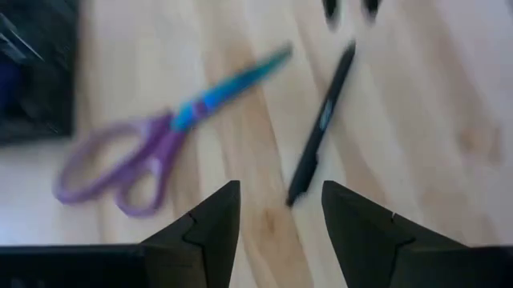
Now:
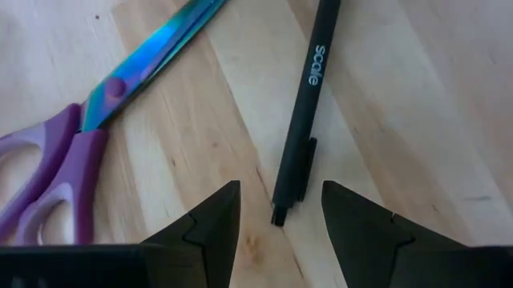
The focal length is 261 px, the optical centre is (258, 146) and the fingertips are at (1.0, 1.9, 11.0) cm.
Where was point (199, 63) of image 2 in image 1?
[254, 101]
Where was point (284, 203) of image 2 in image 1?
[293, 192]
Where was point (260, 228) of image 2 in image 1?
[276, 207]
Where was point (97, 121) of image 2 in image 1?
[182, 125]
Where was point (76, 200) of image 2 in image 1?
[159, 173]
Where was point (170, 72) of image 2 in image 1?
[234, 103]
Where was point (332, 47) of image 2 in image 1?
[336, 107]
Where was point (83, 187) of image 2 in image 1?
[164, 166]
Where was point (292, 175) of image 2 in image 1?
[302, 174]
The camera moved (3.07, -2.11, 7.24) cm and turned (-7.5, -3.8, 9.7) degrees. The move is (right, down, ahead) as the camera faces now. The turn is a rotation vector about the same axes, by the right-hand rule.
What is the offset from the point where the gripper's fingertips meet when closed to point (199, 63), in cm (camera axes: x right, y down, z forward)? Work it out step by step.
Match in image 1: (254, 101)
Lens distortion: small
Without the rotation = (254, 101) rotated by (7.5, 3.8, -9.7) degrees = (261, 65)
Shift in x = 261 - 199 = 62 px
Pixels from centre = 261 - 258 = 3 px
Depth = (focal length × move right - pixels from centre × move ahead) / shift = (261 × 3.07 - 3 × 7.24) / 62 = (801.27 - 21.72) / 62 = 779.55 / 62 = 12.6 cm
Right of the camera = (x - centre x) × depth / focal length = (199 - 258) × 12.6 / 261 = -2.8 cm
Down from the camera = (y - centre y) × depth / focal length = (63 - 146) × 12.6 / 261 = -4.0 cm
From the fingertips = (right, down, depth) - fingertips = (-2.8, -4.0, 12.6) - (1.0, 1.9, 11.0) = (-3.8, -5.9, 1.6) cm
Would the fingertips close on that exact spot? no
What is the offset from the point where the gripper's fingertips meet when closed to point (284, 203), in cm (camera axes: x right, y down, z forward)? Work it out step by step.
Match in image 1: (293, 192)
Lens distortion: small
Without the rotation = (293, 192) rotated by (7.5, 3.8, -9.7) degrees = (315, 150)
Shift in y = 150 - 203 = -53 px
Pixels from centre = 150 - 146 = 4 px
Depth = (focal length × move down - pixels from centre × move ahead) / shift = (261 × (-2.11) - 4 × 7.24) / (-53) = (-550.71 - 28.96) / (-53) = -579.67 / (-53) = 10.9 cm
Right of the camera = (x - centre x) × depth / focal length = (284 - 258) × 10.9 / 261 = 1.1 cm
Down from the camera = (y - centre y) × depth / focal length = (203 - 146) × 10.9 / 261 = 2.4 cm
From the fingertips = (right, down, depth) - fingertips = (1.1, 2.4, 10.9) - (1.0, 1.9, 11.0) = (0.1, 0.5, -0.1) cm
Would the fingertips close on that exact spot? yes
